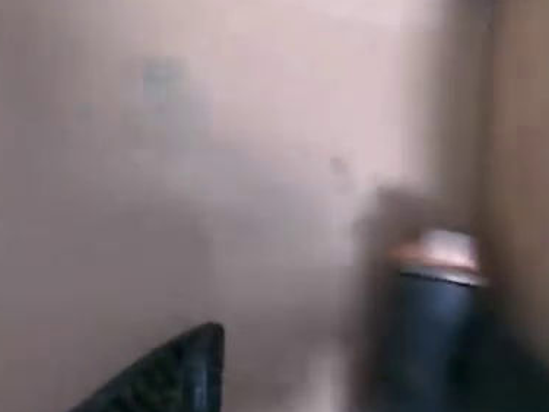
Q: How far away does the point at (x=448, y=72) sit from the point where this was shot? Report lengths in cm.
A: 14.6 centimetres
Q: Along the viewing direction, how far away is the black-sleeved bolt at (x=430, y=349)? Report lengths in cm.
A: 12.1 centimetres
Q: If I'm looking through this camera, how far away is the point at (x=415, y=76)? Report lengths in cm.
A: 14.4 centimetres
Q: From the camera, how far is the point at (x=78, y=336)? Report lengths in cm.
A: 13.5 centimetres
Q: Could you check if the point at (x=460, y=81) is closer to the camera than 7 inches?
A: yes
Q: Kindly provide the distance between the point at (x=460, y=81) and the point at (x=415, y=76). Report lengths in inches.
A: 0.4 inches
